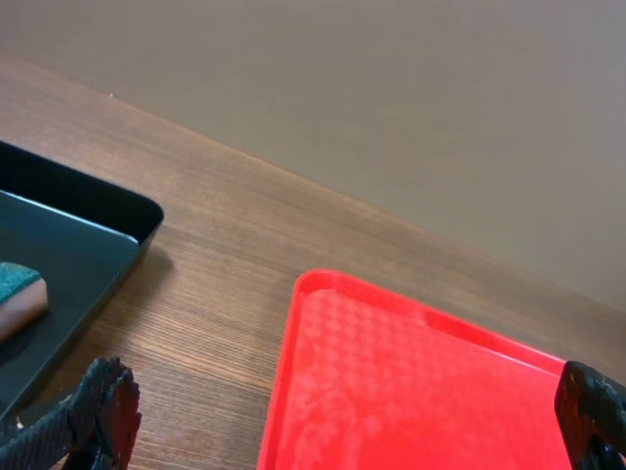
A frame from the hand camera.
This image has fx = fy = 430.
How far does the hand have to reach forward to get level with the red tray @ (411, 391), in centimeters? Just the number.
18.9
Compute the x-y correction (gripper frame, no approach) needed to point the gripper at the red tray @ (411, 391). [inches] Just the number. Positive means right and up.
2.1, -7.8
